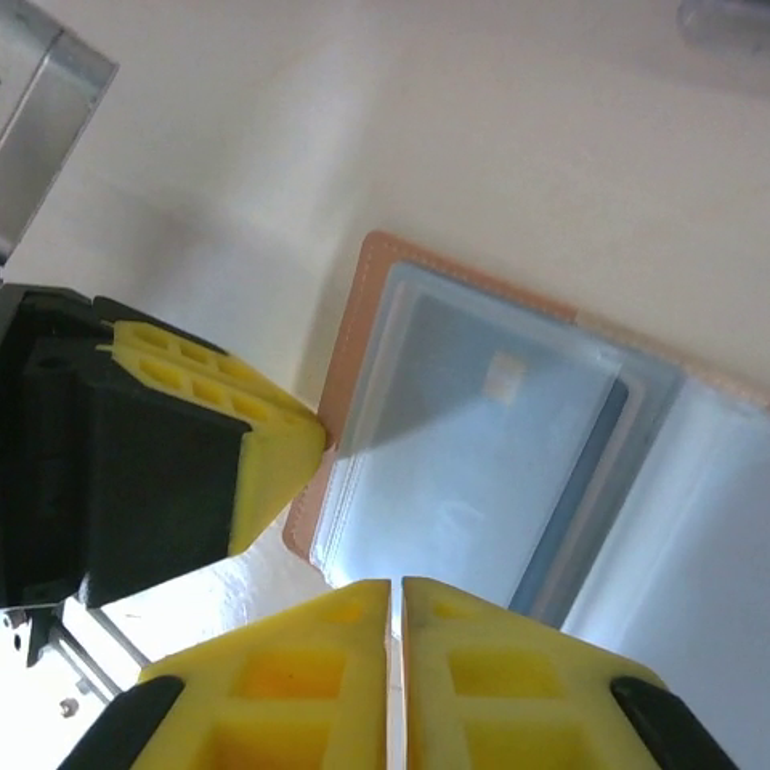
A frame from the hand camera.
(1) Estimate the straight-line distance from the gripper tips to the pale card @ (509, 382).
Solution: 6.7 cm.
